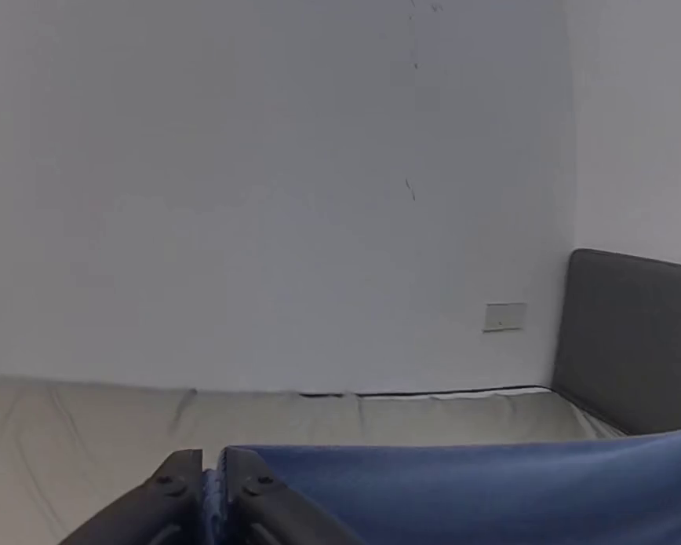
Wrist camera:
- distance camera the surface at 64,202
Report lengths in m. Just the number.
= 1.12
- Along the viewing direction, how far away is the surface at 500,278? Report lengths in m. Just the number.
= 1.49
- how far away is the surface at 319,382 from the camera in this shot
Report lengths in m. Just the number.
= 1.39
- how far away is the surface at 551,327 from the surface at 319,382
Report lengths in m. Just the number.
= 0.89
